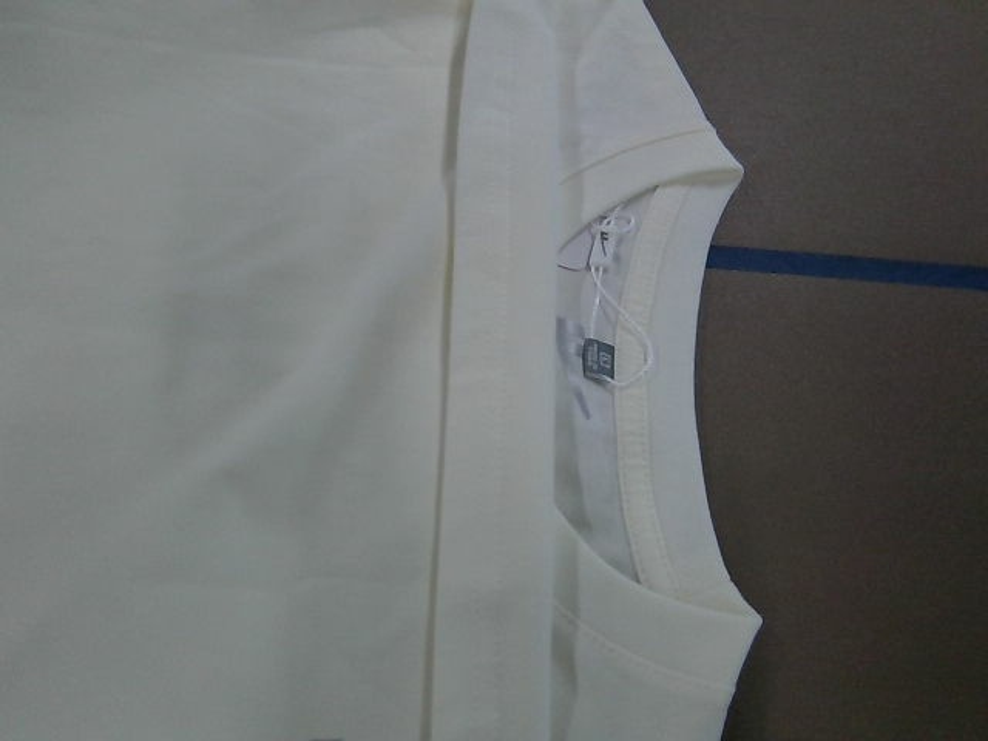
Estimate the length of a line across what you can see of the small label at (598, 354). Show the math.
Physical span ≈ 1.5 cm
Opposite edges: (598, 340), (598, 378)
Span in the image = 378 - 340 = 38 px
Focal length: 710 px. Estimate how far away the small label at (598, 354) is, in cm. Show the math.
Distance from the camera = focal length * physical span / span in the image = 710 * 1.5 / 38 = 28.0 cm
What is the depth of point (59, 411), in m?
0.250
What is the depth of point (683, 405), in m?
0.251
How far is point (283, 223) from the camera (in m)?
0.277
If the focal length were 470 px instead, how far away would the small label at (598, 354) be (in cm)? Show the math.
Distance from the camera = focal length * physical span / span in the image = 470 * 1.5 / 38 = 18.6 cm
